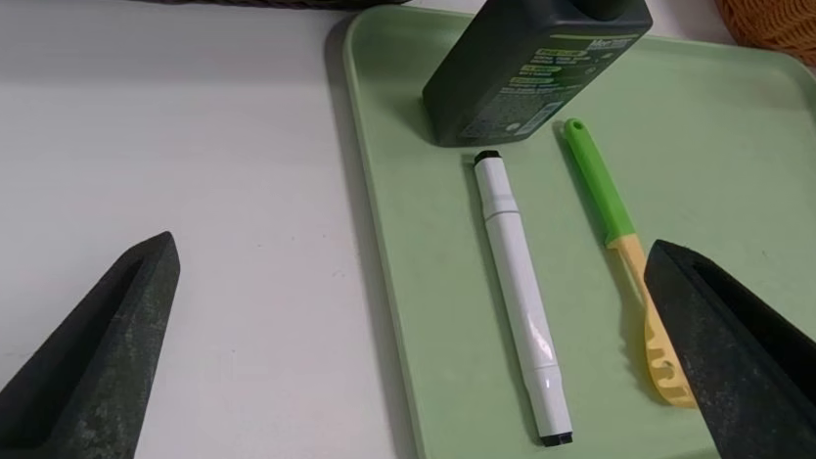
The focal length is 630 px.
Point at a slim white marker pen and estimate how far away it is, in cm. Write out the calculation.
Location: (521, 290)
Opposite edges: (485, 150), (559, 444)
Span in the image = sqrt((559 - 485)^2 + (444 - 150)^2) = 303 px
Real span ≈ 15.2 cm
Distance = focal length * real span / span in the image = 630 * 15.2 / 303 = 31.6 cm
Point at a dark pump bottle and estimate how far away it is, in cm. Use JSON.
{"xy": [560, 21], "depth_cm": 25.3}
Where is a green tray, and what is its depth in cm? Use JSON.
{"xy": [707, 114], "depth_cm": 43.3}
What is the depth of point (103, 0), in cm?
30.3
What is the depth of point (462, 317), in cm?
31.0
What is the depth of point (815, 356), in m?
0.09
